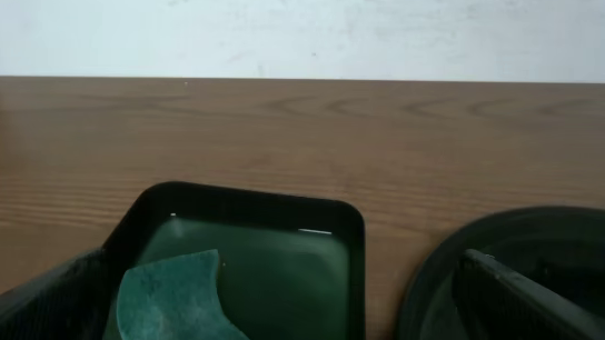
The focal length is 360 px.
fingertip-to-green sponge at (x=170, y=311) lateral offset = left by 6.9 cm
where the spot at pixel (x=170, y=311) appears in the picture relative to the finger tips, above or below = below
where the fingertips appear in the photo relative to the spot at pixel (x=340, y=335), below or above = above
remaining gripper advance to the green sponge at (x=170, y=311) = 8.2 cm
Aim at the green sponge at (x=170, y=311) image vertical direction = down
